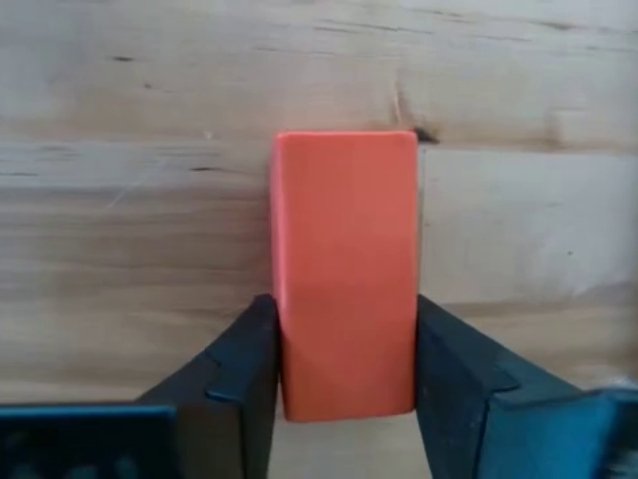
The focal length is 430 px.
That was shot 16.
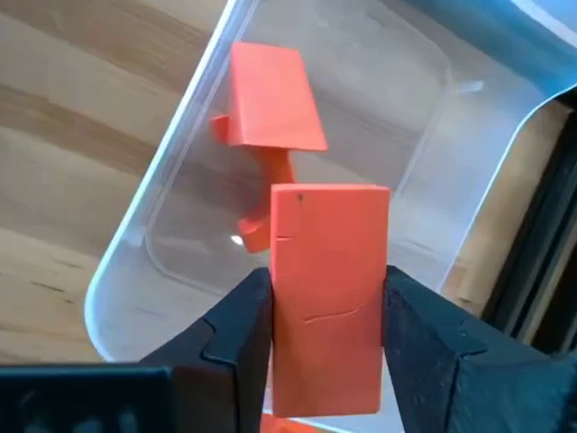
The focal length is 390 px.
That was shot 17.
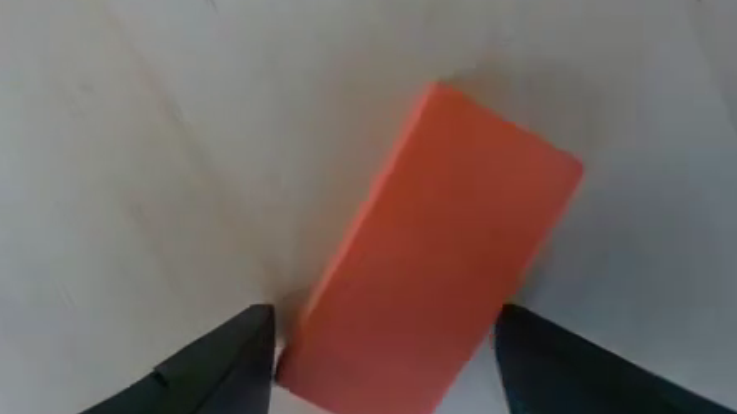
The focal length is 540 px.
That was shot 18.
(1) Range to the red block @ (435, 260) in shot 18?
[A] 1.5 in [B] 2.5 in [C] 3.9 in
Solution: [C]
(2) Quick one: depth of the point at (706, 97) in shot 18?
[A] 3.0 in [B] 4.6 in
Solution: [B]
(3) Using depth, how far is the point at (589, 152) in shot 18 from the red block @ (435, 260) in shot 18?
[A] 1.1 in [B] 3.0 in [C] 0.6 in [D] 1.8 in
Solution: [D]
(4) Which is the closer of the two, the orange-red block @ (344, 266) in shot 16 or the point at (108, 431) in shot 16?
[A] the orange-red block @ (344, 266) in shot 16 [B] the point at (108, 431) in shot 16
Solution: [B]
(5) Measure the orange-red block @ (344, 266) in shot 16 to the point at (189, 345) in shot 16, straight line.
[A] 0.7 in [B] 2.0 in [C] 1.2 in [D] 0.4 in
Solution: [B]
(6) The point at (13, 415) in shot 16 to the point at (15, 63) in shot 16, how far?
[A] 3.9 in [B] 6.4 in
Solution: [A]
